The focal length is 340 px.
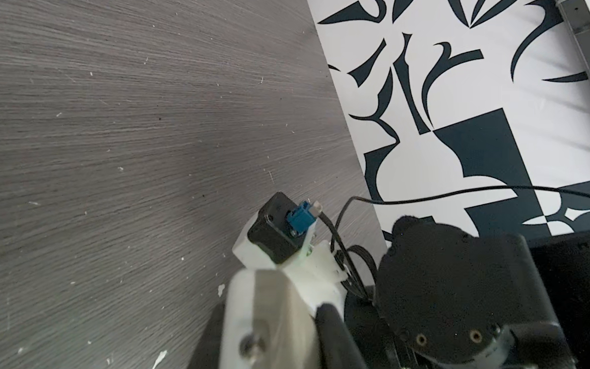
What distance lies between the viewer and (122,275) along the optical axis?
231 mm

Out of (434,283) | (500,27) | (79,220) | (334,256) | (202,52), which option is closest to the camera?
(434,283)

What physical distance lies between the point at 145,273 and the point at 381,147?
0.65 m

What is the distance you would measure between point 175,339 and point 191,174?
123mm

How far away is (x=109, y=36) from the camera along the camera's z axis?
256 millimetres

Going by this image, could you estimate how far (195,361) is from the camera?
0.07m

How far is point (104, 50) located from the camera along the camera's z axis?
0.25 metres

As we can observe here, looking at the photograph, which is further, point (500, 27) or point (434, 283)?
point (500, 27)

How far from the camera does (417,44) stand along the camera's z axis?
2.393ft

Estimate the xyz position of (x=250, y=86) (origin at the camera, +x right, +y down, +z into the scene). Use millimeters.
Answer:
(-60, -123, 436)

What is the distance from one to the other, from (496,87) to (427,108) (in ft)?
0.43

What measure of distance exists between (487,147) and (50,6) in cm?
75.2

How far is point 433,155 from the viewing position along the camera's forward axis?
2.488 ft

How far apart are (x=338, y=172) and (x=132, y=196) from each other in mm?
441

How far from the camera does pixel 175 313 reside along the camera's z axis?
264 millimetres

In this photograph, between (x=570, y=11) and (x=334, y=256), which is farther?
(x=570, y=11)

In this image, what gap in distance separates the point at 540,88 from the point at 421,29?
9.63 inches

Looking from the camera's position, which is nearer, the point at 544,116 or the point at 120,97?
the point at 120,97

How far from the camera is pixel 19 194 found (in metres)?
0.18

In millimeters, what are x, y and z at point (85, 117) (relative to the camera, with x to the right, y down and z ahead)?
(-149, -45, 227)

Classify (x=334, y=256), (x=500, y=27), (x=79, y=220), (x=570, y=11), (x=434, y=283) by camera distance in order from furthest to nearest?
(x=500, y=27), (x=570, y=11), (x=334, y=256), (x=79, y=220), (x=434, y=283)

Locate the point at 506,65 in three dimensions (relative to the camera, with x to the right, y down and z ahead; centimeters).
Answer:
(41.4, -22.2, 67.2)

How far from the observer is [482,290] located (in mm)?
159
